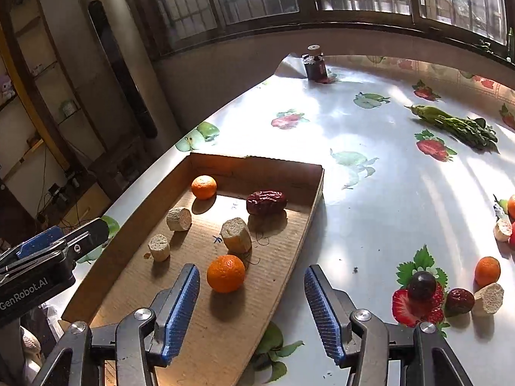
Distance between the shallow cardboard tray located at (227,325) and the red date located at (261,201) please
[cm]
~13.0 centimeters
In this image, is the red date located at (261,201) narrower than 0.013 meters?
no
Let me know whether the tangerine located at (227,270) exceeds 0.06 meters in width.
no
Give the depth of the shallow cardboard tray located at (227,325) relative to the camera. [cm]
~18.8 centimeters
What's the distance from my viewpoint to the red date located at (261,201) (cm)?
~24.8 centimeters
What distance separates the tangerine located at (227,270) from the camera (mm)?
~196 millimeters
